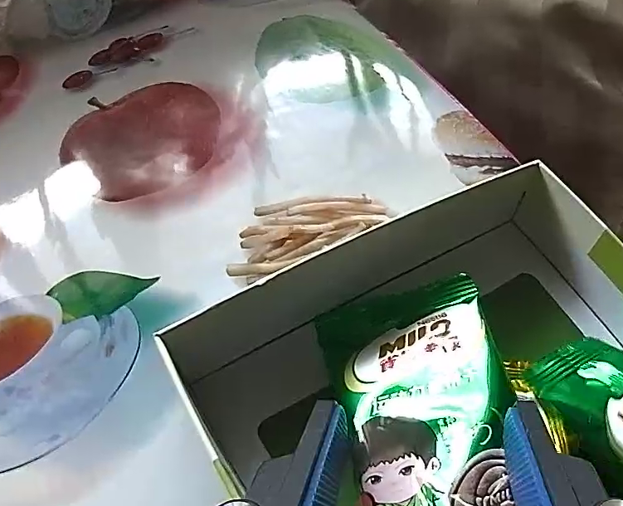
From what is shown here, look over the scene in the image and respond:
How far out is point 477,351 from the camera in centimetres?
13.9

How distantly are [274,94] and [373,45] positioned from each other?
0.075 metres

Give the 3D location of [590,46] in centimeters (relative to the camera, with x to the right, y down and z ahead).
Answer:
(24.9, -20.0, 39.7)

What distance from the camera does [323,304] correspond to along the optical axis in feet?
0.544

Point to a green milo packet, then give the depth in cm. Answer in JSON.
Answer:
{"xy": [437, 461], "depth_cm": 11.6}

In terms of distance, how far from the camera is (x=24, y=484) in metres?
0.140

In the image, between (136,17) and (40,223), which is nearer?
(40,223)

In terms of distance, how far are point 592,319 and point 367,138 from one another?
0.423 feet

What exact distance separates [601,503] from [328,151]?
0.186 m

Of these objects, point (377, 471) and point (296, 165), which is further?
point (296, 165)

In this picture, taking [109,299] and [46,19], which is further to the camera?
[46,19]

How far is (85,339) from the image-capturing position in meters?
0.172

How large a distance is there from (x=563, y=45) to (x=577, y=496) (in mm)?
445

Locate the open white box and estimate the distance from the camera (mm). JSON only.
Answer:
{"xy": [537, 216], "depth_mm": 184}

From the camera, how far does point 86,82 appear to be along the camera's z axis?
0.864ft

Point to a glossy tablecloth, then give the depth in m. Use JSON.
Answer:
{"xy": [10, 162], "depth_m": 0.226}

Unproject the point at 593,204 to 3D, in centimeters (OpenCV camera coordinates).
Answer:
(26.9, -5.1, 43.7)

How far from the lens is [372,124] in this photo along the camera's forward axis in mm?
240

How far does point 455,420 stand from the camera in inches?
4.87

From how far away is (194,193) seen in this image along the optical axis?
21.2cm
